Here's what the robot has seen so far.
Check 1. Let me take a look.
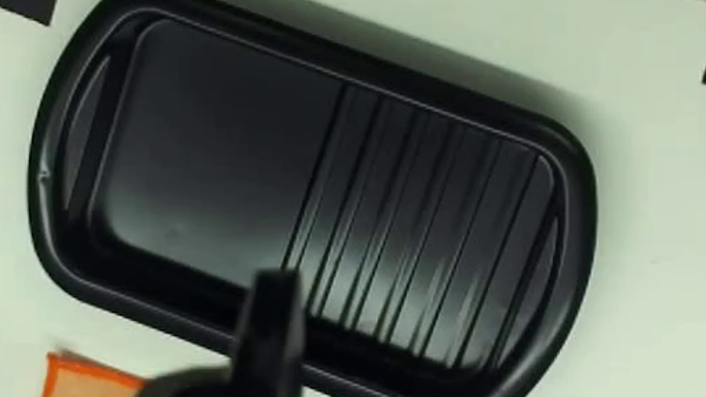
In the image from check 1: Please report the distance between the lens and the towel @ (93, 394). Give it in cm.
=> 52
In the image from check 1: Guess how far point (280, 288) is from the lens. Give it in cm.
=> 15
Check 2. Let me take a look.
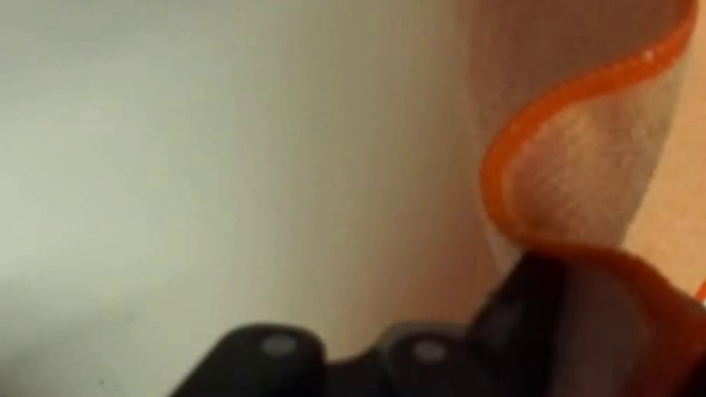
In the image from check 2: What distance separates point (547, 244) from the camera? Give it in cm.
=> 16
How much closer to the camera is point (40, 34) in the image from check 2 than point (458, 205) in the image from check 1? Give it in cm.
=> 14
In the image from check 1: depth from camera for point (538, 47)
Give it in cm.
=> 45
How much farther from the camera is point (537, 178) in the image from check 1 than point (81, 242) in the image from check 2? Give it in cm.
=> 11
